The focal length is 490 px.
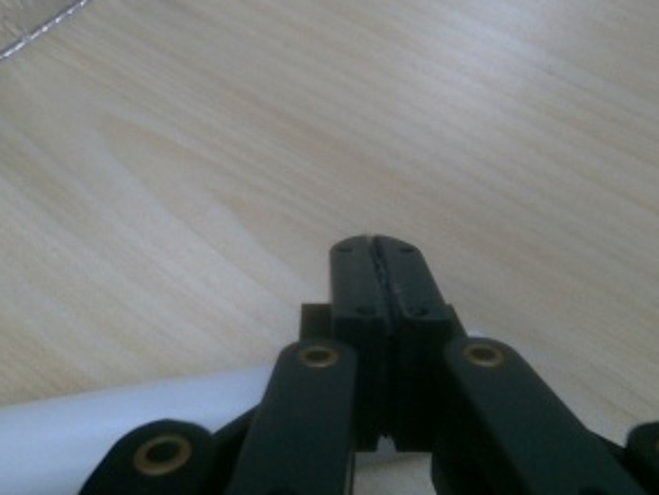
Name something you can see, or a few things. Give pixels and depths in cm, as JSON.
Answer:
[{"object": "white handle", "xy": [55, 446], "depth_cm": 8.9}]

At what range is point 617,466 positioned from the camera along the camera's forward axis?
51 mm

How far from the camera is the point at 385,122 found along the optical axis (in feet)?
0.561

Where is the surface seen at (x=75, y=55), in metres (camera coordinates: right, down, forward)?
(-0.091, -0.069, 0.173)

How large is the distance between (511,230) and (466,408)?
10.5cm

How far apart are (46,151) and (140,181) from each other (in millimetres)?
33

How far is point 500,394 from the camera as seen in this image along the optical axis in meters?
0.062

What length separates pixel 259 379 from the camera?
9.6 cm

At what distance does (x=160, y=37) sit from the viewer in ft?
0.590

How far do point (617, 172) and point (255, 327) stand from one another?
135mm

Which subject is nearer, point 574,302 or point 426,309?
point 426,309

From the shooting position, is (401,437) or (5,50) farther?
(5,50)

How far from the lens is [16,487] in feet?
0.287

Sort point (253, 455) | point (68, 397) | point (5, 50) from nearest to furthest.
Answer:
point (253, 455) < point (68, 397) < point (5, 50)

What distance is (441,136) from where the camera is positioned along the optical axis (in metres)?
0.170

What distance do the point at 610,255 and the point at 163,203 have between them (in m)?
0.141

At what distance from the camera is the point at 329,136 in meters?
0.166

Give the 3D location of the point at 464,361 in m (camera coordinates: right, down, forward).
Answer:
(0.019, 0.016, 0.069)
